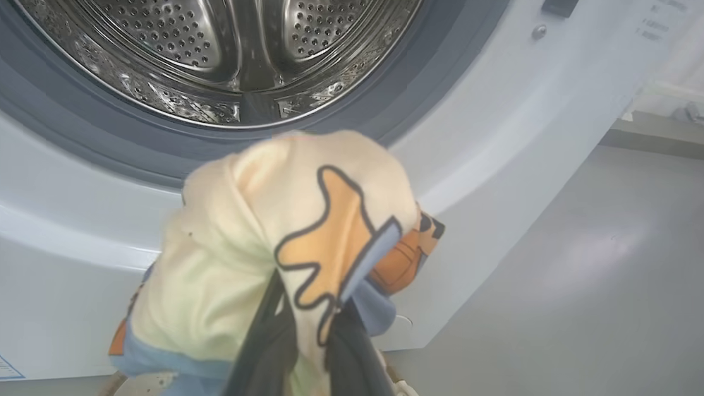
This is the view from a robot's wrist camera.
Prompt: Is point (434, 277) nearer the camera than point (89, 125) is? (yes/no)
Response: No.

Prompt: Distance of point (434, 277) relative to point (403, 373) (centimeters)?
Response: 21.2 cm.

Prompt: Please tell me the depth of point (500, 169) as seen from the camera. Use centimeters.
Response: 29.7 cm.

